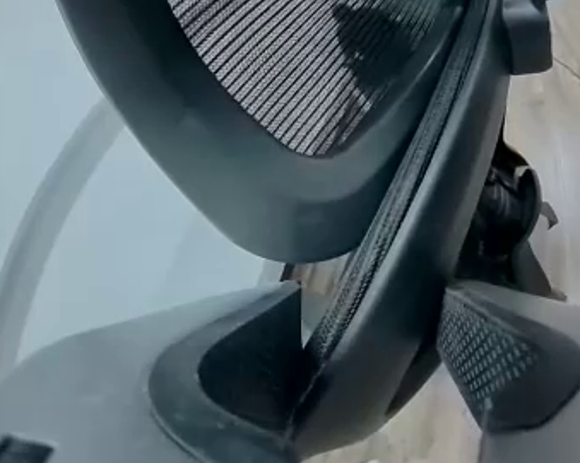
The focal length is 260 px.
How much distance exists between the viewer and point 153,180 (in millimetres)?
1300

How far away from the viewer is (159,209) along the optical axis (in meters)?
1.33

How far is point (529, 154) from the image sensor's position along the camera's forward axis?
75.6cm

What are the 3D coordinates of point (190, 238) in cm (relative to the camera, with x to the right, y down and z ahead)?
(-51.8, 4.7, 141.1)

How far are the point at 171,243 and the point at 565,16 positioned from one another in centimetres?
262.1

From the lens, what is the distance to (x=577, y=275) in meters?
0.54

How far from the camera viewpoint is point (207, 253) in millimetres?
1425

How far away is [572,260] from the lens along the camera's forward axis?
565 millimetres

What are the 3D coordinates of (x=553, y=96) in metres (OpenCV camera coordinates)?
(1.186, -0.554, 0.667)

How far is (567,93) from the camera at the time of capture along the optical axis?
1.989 feet

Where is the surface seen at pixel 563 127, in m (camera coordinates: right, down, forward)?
(1.118, -0.365, 0.623)

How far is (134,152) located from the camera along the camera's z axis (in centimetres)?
122.4

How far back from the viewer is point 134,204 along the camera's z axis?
4.122 ft
